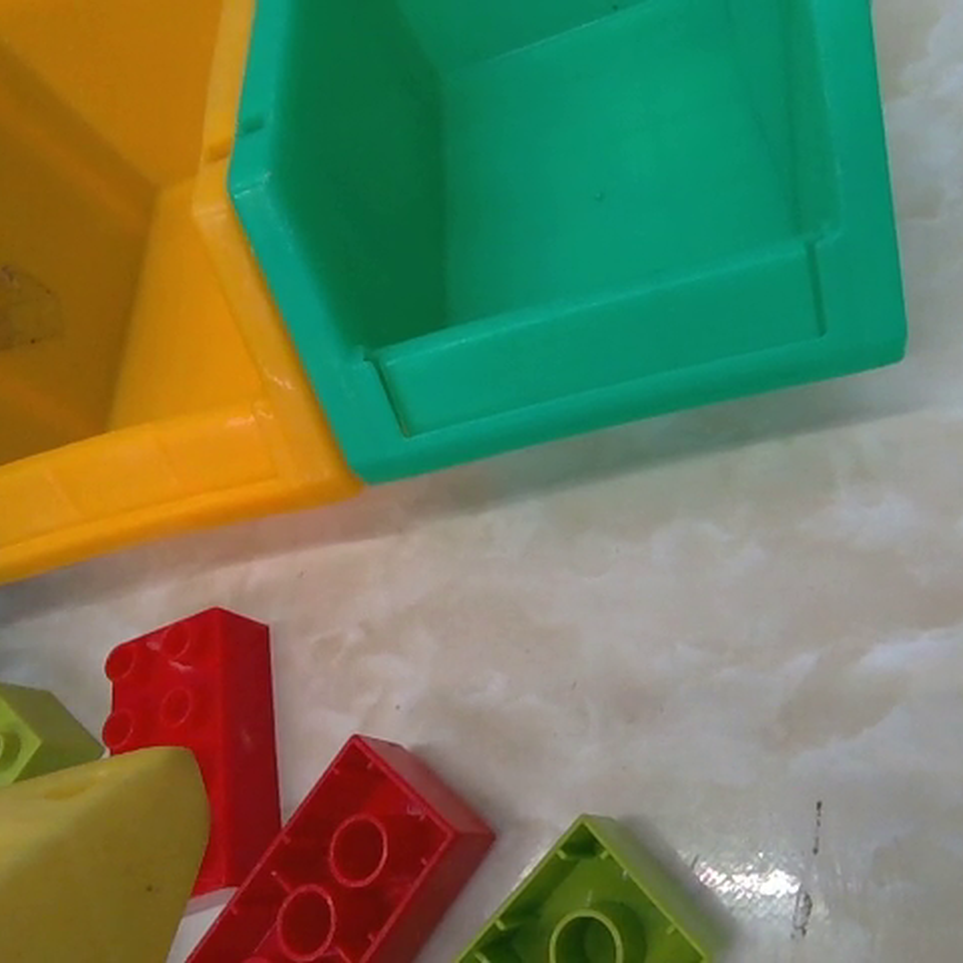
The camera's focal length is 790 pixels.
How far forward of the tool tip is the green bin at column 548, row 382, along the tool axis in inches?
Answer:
3.6 inches.
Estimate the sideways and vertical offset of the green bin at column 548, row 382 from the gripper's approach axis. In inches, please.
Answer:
Left by 0.3 inches, up by 0.8 inches.
